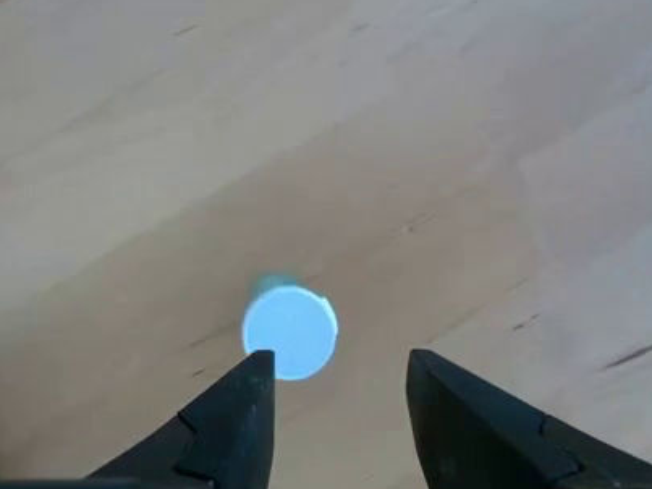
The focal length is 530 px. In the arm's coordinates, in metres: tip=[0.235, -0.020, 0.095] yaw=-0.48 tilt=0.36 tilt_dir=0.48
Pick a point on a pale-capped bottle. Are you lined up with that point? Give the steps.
Pale-capped bottle: pixel (290, 329)
Where the gripper would land: (293, 347)
Error right in the image ≈ -0.001 m
Error up in the image ≈ 0.005 m
Image right, in the arm's axes = (cos(yaw), sin(yaw)) = (cos(-0.48), sin(-0.48)) = (0.887, -0.462)
Image up, in the arm's axes = (-sin(yaw), cos(yaw)) = (0.462, 0.887)
Move = error right × image right + error up × image up = -0.001 × (0.887, -0.462) + 0.005 × (0.462, 0.887) = (0.001, 0.005) m
New position = tip + move = (0.235, -0.020) + (0.001, 0.005) = (0.236, -0.015) m
Length of the move = √(0.001² + 0.005²) = 0.005 m
Lined up (within 0.02 m)? 0.005 < 0.02, so yes
